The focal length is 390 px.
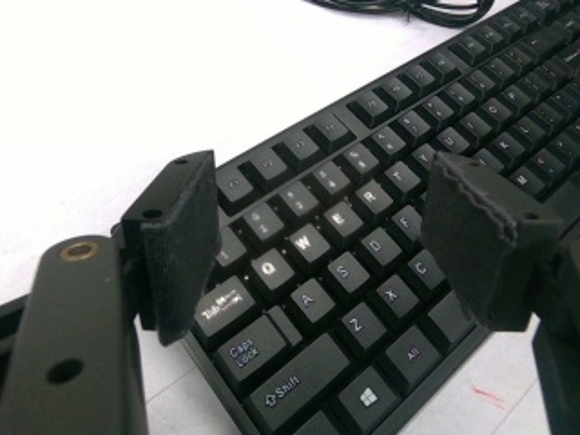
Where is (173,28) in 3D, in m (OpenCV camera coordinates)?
(-0.074, -0.119, 0.248)

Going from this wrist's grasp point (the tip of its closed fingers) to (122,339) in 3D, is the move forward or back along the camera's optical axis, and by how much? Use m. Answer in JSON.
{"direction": "back", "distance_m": 0.050}

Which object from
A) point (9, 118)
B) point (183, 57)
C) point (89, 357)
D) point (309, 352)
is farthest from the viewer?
point (183, 57)

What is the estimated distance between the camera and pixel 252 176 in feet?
0.58

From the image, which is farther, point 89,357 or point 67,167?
point 67,167

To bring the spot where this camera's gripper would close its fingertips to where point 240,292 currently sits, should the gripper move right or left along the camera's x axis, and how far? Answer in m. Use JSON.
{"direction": "left", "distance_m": 0.025}

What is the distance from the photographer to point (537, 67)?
9.00 inches

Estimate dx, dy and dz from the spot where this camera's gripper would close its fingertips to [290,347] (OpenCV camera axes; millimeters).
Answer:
(-6, 52, 36)

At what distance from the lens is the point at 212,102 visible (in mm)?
220

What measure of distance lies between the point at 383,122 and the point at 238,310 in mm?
121

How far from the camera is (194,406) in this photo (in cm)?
14.6

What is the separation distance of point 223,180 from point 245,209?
1.6 cm

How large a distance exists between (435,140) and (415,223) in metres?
0.05

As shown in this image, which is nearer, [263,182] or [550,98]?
[263,182]

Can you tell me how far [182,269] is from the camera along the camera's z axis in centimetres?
8.5

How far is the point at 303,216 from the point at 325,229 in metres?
0.01

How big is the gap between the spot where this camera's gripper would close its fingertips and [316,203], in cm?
6.2

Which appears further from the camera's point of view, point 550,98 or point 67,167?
point 550,98

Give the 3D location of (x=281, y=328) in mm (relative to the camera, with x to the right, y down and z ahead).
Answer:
(-3, 41, 145)

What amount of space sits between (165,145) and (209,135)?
23 millimetres

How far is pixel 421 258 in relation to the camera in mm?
164

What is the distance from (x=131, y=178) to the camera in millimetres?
191

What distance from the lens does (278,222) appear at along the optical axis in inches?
6.45

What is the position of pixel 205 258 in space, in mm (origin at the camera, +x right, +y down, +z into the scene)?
(-22, 10, 101)

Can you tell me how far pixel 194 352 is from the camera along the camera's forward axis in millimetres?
141

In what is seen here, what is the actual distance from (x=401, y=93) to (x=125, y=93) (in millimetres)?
149

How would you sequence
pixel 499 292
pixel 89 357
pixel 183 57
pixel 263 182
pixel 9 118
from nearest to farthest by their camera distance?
pixel 89 357, pixel 499 292, pixel 263 182, pixel 9 118, pixel 183 57
